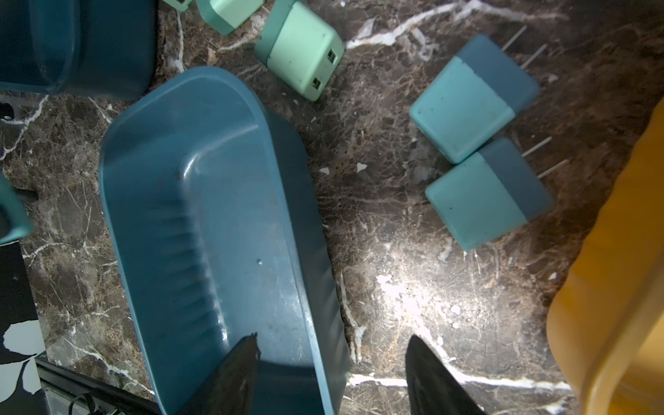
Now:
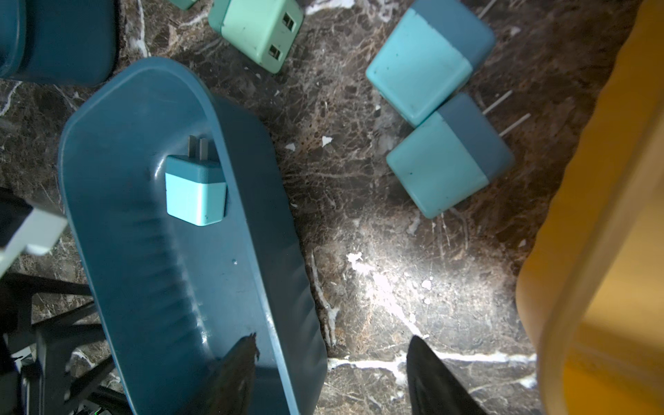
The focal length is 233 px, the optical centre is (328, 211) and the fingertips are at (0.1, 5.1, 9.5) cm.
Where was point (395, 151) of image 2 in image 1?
[434, 185]
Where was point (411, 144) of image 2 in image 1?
[451, 180]
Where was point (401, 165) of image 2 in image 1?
[441, 199]
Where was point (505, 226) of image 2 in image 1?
[536, 259]
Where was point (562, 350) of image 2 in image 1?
[608, 387]
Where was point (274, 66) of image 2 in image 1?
[314, 95]
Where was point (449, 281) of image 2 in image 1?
[479, 307]
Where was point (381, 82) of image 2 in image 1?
[425, 121]
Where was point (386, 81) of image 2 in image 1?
[429, 121]
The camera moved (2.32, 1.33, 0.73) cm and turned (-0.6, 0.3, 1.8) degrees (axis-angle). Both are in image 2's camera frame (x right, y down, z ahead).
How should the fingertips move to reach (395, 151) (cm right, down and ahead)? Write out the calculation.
In image 1: (434, 185)
Lens distortion: small
With the camera's turn undone = (434, 185) rotated by (0.6, -0.3, -1.8) degrees = (432, 179)
Disparity in x = 432 - 395 = 37 px
Pixels from centre = 432 - 328 = 104 px
Depth = (focal length × move right - pixels from centre × move ahead) / disparity = (233 × 2.32 - 104 × 0.73) / 37 = (540.56 - 75.92) / 37 = 464.64 / 37 = 12.6 cm
Right of the camera ≈ 3.6 cm
Down from the camera ≈ -3.0 cm
From the fingertips = (right, down, depth) - fingertips = (3.6, -3.0, 12.6) - (0.1, 5.1, 9.5) = (3.5, -8.1, 3.1) cm
Between the fingers? no
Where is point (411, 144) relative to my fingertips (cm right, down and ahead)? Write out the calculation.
In image 1: (451, 180)
Lens distortion: small
With the camera's turn undone = (451, 180) rotated by (0.6, -0.3, -1.8) degrees = (449, 174)
Disparity in x = 449 - 411 = 38 px
Pixels from centre = 449 - 328 = 121 px
Depth = (focal length × move right - pixels from centre × move ahead) / disparity = (233 × 2.32 - 121 × 0.73) / 38 = (540.56 - 88.33) / 38 = 452.23 / 38 = 11.9 cm
Right of the camera ≈ 4.2 cm
Down from the camera ≈ -3.2 cm
From the fingertips = (right, down, depth) - fingertips = (4.2, -3.2, 11.9) - (0.1, 5.1, 9.5) = (4.1, -8.3, 2.4) cm
Between the fingers? no
